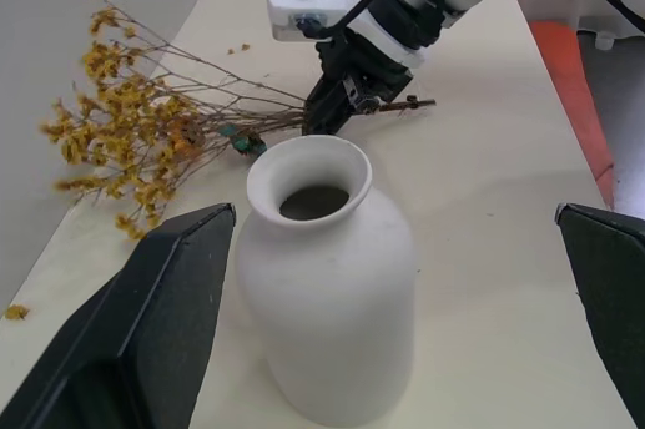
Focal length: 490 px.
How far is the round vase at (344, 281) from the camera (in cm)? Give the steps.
Real size ≈ 6.9 cm
Edges: (238, 281), (414, 281)
Size in the image = 414 - 238 = 176 px
Depth = focal length · real size / size in the image = 490 · 6.9 / 176 = 19.2 cm
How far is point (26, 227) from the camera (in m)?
0.358
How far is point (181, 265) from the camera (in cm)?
7.5
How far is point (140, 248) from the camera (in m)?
0.075
